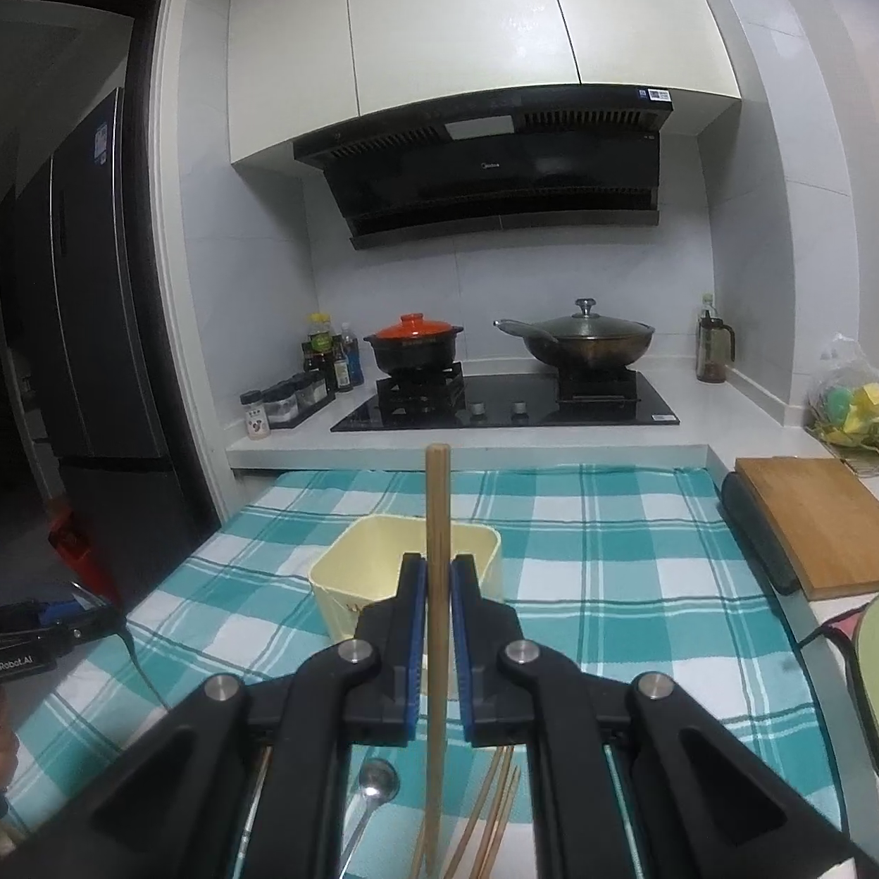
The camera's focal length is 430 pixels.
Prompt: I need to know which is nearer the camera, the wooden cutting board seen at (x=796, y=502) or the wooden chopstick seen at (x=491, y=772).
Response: wooden chopstick

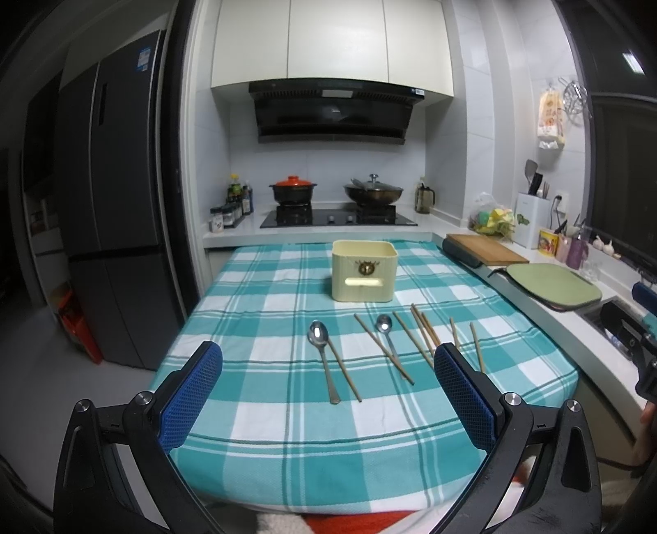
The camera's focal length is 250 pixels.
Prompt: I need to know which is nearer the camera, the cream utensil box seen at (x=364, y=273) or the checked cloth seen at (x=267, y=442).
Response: checked cloth

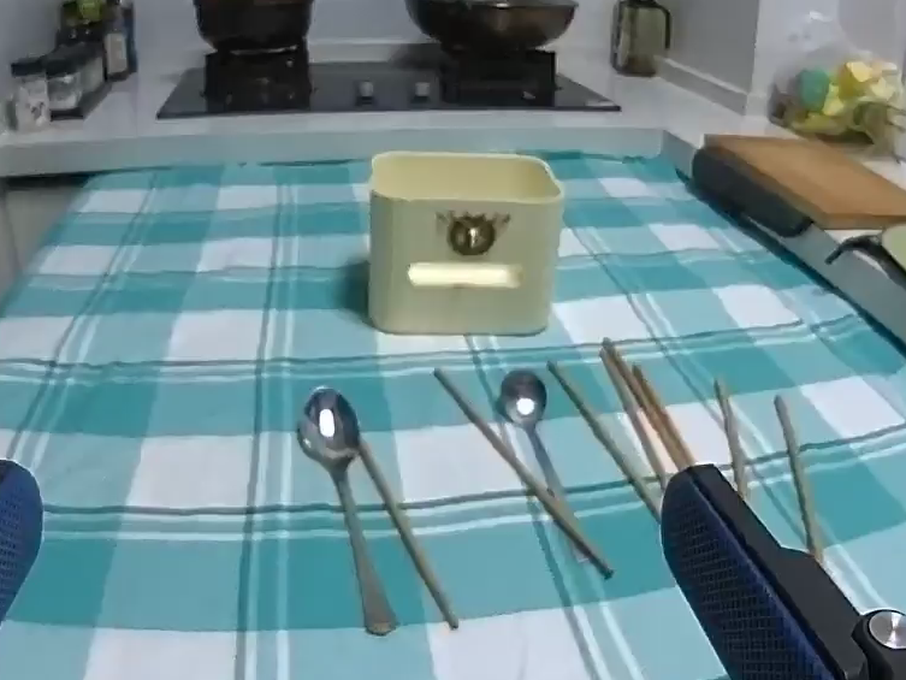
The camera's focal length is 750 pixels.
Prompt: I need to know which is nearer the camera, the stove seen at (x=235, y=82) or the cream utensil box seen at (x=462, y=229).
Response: cream utensil box

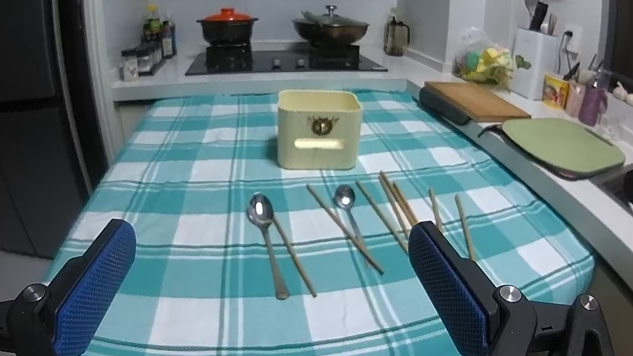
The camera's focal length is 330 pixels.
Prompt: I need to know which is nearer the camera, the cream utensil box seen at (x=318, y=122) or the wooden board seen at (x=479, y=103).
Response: cream utensil box

